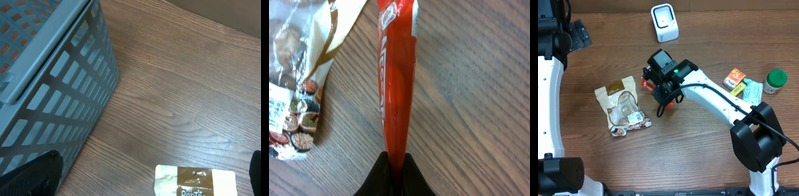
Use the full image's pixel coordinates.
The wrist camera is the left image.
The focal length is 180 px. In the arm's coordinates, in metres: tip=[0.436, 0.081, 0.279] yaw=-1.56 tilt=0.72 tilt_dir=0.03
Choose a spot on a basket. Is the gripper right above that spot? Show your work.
Basket: pixel (45, 81)
Where the gripper would land: (156, 150)
Gap right in the image: about -0.093 m
Gap up in the image: about 0.060 m
Image right, in the arm's axes = (cos(yaw), sin(yaw)) = (cos(-1.56), sin(-1.56)) = (0.011, -1.000)
Image up, in the arm's axes = (-sin(yaw), cos(yaw)) = (1.000, 0.011)
Move = gap right * image right + gap up * image up = -0.093 * (0.011, -1.000) + 0.060 * (1.000, 0.011) = (0.059, 0.094) m
Target = tip + move = (0.436, 0.081) + (0.059, 0.094) = (0.495, 0.175) m
Distance to move = sqrt(0.059^2 + 0.094^2) = 0.111 m
Lined up (within 0.02 m)? 0.111 >= 0.02, so no
